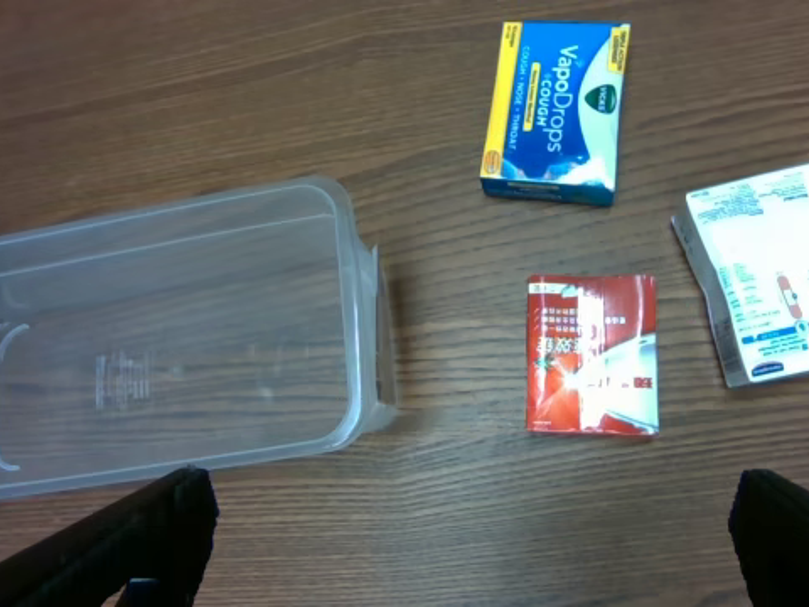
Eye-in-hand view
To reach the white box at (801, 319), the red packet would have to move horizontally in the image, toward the right.
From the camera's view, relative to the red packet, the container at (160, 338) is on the left.
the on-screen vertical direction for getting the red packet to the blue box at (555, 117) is up
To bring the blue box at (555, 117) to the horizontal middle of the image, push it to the left.
